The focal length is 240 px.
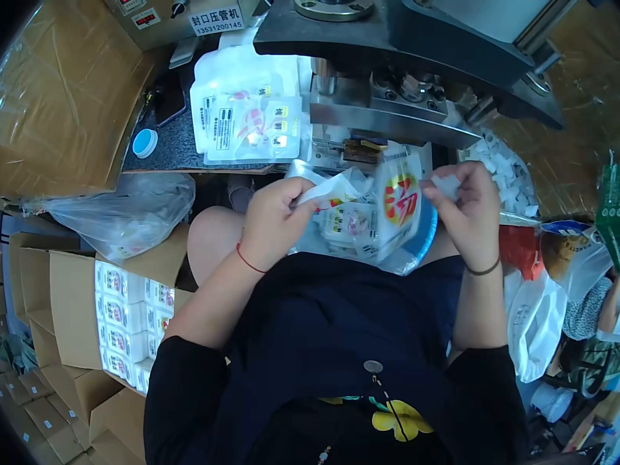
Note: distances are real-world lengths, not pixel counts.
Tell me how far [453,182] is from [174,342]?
448 millimetres

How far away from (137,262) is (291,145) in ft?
2.693

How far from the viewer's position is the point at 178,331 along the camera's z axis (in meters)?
0.306

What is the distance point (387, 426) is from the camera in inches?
7.01

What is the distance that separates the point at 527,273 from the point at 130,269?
4.708 feet

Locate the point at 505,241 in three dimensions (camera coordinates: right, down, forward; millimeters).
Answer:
(644, 29, 602)

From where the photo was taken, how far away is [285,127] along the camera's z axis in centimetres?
37.3

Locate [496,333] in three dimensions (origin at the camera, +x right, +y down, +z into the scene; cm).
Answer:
(28.3, 15.6, 25.9)

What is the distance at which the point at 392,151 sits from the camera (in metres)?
0.317

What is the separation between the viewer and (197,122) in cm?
36.0

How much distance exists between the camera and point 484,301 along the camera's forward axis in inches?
9.91

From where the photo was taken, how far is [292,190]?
0.943 ft

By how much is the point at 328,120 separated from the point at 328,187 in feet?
0.345

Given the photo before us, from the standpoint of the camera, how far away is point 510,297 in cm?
64.1

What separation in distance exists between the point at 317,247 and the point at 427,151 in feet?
1.175

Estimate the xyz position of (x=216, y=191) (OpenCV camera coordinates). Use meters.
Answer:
(-0.400, -0.173, 0.959)

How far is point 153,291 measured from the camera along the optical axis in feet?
2.526
